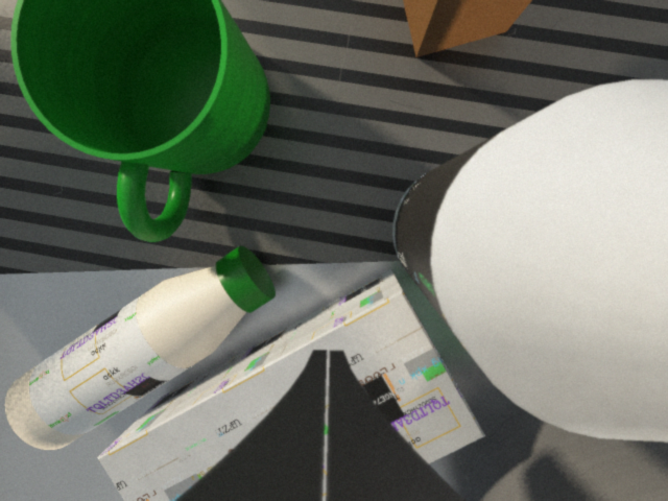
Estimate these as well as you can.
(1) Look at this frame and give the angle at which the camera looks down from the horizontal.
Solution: 84°
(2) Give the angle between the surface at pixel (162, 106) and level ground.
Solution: 0°
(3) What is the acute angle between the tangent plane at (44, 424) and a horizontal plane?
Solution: 15°
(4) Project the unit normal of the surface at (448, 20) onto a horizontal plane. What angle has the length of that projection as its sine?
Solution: 90°
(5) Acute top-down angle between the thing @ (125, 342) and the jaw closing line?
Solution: 35°
